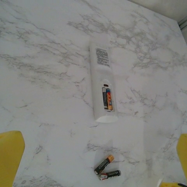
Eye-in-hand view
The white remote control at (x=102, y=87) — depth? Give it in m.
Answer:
0.31 meters
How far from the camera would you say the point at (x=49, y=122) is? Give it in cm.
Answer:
25 centimeters
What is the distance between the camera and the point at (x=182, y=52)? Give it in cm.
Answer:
60 centimeters
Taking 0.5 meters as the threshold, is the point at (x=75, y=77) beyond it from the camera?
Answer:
no
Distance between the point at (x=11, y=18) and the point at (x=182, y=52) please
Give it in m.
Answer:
0.60 meters
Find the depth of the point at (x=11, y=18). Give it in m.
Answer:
0.29 meters
